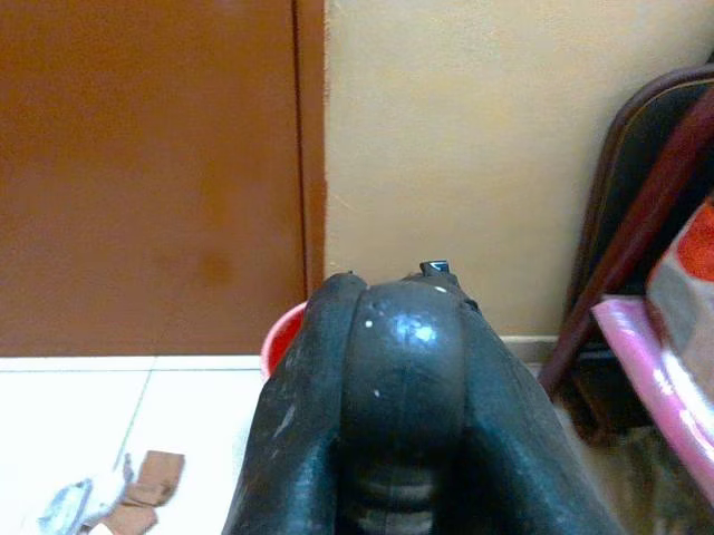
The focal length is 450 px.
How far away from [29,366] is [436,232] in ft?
2.89

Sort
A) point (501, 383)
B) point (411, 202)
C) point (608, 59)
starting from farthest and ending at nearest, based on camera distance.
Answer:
point (411, 202)
point (608, 59)
point (501, 383)

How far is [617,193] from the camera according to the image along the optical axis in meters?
0.68

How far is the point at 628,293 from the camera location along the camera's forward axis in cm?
71.7

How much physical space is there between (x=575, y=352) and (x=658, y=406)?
0.761 feet

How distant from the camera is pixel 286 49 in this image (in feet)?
1.93

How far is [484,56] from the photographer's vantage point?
59.6cm

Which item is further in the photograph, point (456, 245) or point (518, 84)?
point (456, 245)

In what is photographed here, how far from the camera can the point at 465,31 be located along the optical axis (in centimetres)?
57.6

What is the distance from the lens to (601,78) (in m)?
0.62

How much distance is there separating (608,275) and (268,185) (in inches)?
21.94

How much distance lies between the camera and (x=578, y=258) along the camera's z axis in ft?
2.59

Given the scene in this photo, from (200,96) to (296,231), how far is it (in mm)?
259

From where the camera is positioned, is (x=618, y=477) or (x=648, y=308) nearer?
(x=648, y=308)

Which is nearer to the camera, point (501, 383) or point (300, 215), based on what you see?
point (501, 383)

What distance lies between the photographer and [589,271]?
2.520ft

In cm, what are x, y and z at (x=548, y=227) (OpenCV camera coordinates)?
(33.1, -5.5, 78.1)

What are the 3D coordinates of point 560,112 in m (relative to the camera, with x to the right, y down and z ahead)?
(0.292, -0.212, 0.648)

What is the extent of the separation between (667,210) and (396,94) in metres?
0.41

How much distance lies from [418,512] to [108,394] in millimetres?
1008

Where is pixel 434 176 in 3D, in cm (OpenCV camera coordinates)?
(12.3, -13.1, 71.4)

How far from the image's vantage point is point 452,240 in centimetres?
79.4

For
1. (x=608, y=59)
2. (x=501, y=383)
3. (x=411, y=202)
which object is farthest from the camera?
(x=411, y=202)
